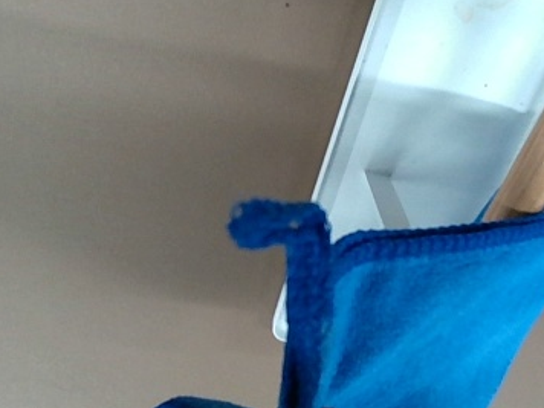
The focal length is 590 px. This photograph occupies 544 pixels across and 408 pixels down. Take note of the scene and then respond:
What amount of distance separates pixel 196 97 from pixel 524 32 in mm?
165

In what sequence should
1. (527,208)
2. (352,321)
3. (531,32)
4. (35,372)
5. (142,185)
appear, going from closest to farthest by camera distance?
(352,321), (527,208), (531,32), (142,185), (35,372)

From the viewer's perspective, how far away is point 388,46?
28.7cm

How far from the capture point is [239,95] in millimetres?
303

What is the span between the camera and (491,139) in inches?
12.37

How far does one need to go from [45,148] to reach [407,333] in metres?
0.216

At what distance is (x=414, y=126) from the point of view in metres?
0.309

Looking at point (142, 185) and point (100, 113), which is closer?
point (100, 113)

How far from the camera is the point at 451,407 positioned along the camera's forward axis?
0.742 ft

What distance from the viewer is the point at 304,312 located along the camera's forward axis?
12.8 centimetres

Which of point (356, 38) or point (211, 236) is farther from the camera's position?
point (211, 236)

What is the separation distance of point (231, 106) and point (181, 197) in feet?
0.195

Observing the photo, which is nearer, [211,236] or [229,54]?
[229,54]

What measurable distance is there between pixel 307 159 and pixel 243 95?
1.90 inches

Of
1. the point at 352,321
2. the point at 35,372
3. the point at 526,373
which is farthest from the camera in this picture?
the point at 526,373

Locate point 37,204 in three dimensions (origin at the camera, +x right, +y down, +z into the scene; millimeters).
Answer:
(-122, 1, 328)

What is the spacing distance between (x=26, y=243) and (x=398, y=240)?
25.0 cm

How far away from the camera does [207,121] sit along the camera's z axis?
0.309 meters

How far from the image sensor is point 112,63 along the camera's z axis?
0.961ft

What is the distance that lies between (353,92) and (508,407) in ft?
0.929

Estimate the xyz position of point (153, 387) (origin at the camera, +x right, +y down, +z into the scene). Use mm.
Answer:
(-78, 122, 398)

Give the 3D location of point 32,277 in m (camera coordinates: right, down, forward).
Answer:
(-0.135, 0.042, 0.351)

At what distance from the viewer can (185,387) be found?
0.399m
